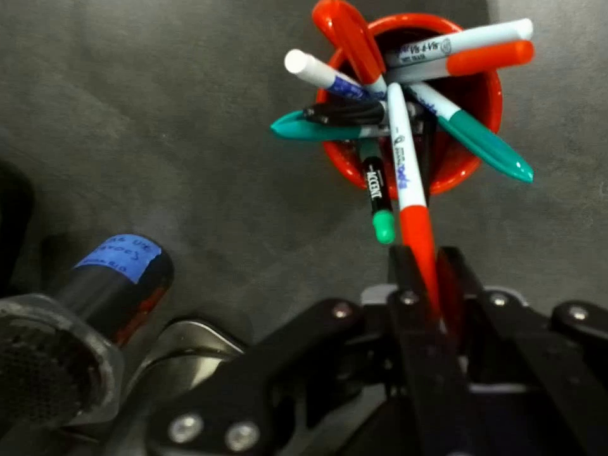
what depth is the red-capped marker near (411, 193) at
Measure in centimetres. 18.5 centimetres.
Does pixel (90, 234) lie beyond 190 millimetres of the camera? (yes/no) Yes.
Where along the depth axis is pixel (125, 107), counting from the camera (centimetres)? 34.1 centimetres.
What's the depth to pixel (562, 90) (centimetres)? 27.9 centimetres.
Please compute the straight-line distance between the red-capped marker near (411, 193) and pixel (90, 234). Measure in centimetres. 30.1 centimetres.
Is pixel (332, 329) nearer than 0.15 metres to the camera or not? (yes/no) Yes.
